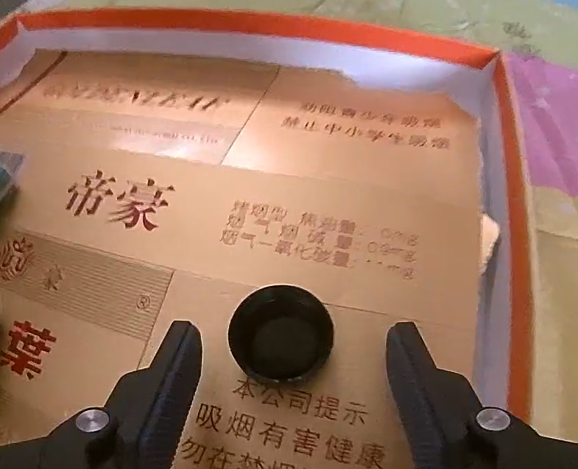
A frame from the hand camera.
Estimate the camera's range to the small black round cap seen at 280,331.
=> about 5.3 inches
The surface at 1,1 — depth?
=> about 76.2 inches
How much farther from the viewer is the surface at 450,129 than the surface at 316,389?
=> about 2.4 inches
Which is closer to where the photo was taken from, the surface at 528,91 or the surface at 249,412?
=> the surface at 249,412
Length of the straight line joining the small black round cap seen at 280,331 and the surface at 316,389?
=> about 0.8 inches
